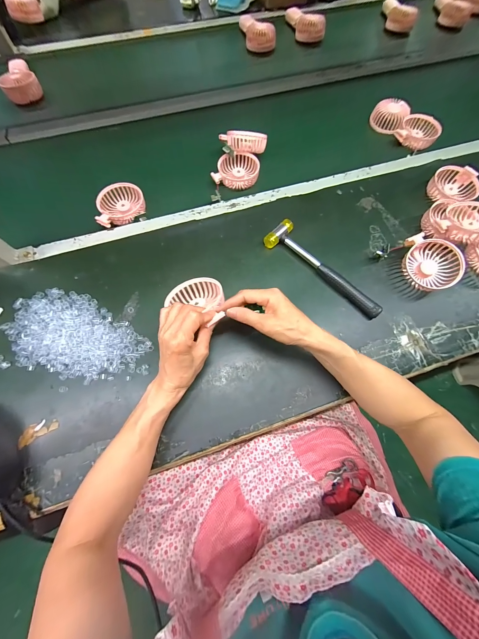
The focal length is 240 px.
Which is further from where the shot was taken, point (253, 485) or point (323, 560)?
point (253, 485)

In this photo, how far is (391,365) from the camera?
0.398 m

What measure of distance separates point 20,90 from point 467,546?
1147mm

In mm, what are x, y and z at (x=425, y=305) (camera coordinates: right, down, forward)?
(335, -25, 433)

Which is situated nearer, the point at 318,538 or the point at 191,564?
the point at 318,538

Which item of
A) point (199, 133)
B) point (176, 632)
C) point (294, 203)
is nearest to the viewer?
point (176, 632)

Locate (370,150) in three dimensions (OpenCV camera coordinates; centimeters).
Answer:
(35.1, -45.1, 64.6)

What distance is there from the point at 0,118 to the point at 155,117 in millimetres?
528

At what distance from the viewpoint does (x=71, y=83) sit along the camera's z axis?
73.4cm

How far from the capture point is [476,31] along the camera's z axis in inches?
34.60

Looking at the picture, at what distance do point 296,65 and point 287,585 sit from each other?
3.753ft

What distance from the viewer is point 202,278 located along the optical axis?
39.7 centimetres

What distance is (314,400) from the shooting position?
0.377 m

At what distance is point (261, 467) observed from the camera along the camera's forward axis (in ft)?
1.463

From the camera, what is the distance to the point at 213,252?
0.461 meters

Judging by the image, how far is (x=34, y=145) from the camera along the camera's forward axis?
608 mm

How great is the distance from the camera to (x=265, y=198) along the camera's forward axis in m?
0.514

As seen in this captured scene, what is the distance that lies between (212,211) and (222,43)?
69.6 centimetres

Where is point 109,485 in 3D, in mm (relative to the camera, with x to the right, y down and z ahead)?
(-152, 195, 282)

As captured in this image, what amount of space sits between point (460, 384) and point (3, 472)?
146.2 centimetres

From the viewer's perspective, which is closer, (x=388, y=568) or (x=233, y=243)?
(x=388, y=568)

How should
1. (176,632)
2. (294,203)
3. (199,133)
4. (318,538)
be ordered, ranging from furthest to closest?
(199,133) → (294,203) → (318,538) → (176,632)

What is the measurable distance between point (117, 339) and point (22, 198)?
50.0 cm
